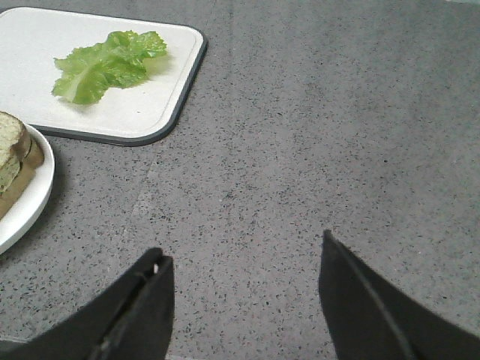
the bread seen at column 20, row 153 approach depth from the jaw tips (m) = 0.210
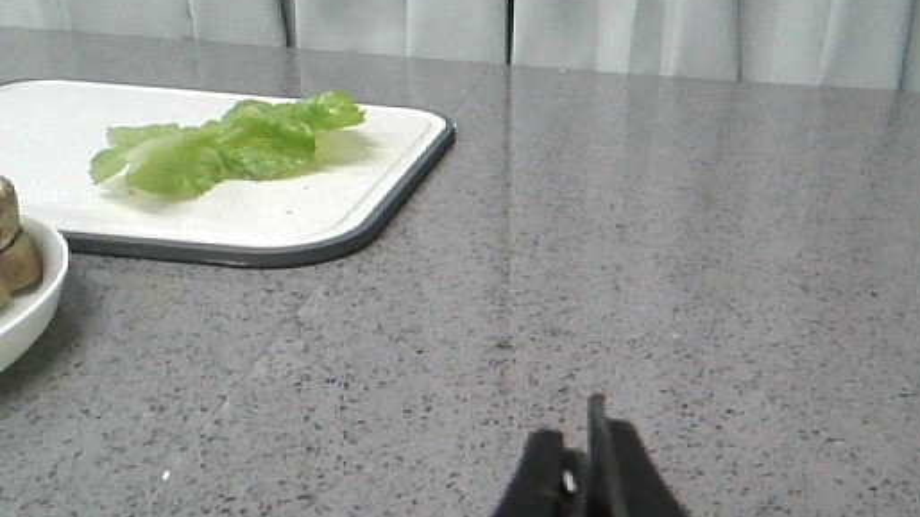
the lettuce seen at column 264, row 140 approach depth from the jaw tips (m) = 0.361
